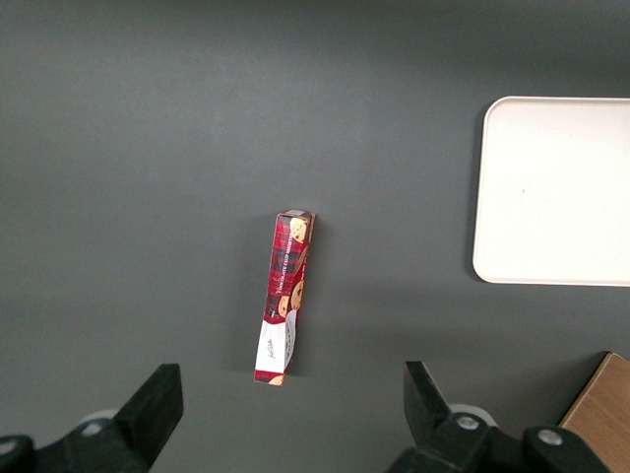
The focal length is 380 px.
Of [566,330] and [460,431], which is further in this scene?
[566,330]

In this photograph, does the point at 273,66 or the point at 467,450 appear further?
the point at 273,66

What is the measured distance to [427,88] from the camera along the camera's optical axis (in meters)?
0.539

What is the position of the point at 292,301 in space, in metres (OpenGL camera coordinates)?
(-0.036, -0.086, -0.554)

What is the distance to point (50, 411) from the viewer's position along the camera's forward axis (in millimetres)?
635

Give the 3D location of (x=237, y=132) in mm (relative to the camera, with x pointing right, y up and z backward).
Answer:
(-117, 159, -558)

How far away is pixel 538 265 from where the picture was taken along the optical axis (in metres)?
0.569

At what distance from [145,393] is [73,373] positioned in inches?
24.90

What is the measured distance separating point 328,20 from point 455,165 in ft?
0.892

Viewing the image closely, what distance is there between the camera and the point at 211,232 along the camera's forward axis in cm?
58.1

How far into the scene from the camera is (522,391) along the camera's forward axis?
1.976 feet

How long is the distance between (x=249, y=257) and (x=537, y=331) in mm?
460

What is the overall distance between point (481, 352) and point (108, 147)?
2.134 feet

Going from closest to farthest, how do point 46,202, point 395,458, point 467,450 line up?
1. point 467,450
2. point 46,202
3. point 395,458

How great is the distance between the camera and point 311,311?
59.5 cm

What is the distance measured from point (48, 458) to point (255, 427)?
1.920 ft

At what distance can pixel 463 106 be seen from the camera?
542 mm

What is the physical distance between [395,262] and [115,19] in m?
0.535

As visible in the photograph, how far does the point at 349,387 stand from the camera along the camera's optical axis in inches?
24.07

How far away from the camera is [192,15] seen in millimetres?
535

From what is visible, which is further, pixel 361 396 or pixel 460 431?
pixel 361 396

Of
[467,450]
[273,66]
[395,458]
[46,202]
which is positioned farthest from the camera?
[395,458]

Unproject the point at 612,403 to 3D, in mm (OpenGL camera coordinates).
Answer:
(422, -232, -545)
